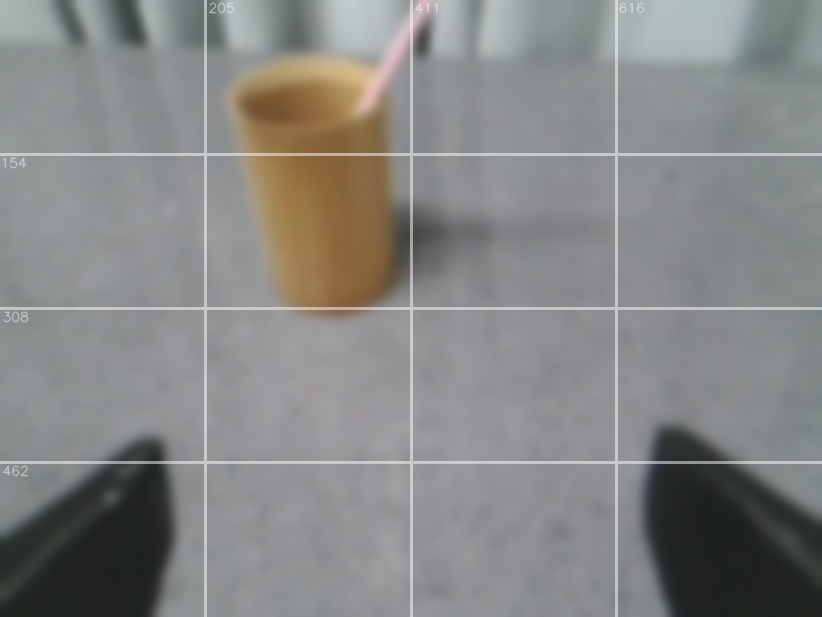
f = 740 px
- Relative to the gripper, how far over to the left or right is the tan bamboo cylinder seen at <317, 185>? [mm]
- 50 mm left
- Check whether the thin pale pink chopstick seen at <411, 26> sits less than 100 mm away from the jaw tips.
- No
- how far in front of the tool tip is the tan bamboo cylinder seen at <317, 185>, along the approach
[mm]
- 271 mm
